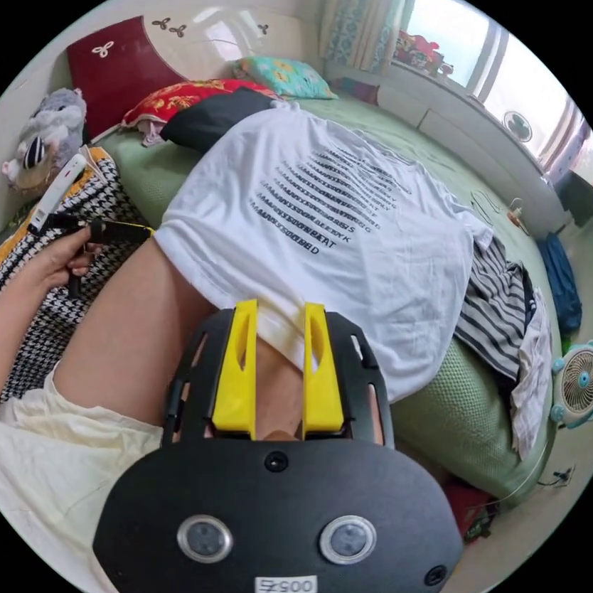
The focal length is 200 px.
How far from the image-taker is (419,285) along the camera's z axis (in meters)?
0.26

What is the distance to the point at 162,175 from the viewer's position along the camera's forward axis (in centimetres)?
32.0

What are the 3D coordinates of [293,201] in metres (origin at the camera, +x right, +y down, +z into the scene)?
(-0.004, -0.160, 0.315)

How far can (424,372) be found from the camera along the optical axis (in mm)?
220

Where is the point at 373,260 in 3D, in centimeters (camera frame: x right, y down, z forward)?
(11.1, -5.2, 27.4)

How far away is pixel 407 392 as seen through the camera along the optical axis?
0.699 feet

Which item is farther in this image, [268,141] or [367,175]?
[367,175]

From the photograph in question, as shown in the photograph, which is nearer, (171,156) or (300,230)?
(300,230)

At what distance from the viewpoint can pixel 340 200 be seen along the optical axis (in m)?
0.33

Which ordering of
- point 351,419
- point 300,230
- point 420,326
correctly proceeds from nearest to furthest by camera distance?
point 351,419 → point 420,326 → point 300,230

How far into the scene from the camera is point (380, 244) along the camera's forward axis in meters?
0.29

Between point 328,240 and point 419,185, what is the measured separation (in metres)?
0.37

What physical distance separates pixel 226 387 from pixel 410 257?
31.8 centimetres

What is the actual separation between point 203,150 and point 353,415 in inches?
18.20

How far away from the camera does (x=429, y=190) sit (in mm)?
412

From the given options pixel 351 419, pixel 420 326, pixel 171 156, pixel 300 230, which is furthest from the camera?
pixel 171 156

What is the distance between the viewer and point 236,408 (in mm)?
60

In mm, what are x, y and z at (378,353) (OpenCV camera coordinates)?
(100, 67, 223)

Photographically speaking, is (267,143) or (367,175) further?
(367,175)

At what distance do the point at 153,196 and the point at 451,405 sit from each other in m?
0.63

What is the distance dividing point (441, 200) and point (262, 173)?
0.42 m

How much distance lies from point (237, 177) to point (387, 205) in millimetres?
284

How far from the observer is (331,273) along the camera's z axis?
0.26 metres
